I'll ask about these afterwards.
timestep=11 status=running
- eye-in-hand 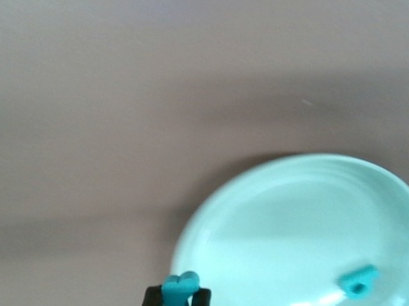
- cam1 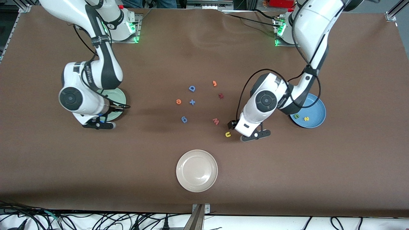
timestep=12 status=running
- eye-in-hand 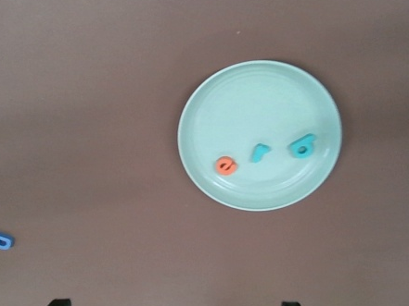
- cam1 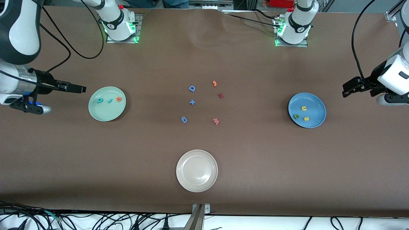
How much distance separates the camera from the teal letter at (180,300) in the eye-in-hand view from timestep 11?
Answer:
0.14 m.
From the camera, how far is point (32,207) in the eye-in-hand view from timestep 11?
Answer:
0.26 m.
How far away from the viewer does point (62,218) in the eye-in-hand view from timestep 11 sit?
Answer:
0.26 m.
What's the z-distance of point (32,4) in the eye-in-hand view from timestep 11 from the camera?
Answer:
0.22 m.
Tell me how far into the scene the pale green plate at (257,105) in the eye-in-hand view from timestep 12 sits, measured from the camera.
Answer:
0.45 m.
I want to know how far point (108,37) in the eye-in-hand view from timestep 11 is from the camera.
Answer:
0.23 m.
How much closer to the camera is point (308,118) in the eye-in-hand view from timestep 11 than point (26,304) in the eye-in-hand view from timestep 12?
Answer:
0.40 m.
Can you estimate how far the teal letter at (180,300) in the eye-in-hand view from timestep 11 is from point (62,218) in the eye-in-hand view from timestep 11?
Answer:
0.15 m.
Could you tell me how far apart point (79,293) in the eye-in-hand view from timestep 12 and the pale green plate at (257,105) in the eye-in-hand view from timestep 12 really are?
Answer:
0.46 m.
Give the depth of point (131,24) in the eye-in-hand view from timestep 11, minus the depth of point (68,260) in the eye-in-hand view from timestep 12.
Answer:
-0.37 m.
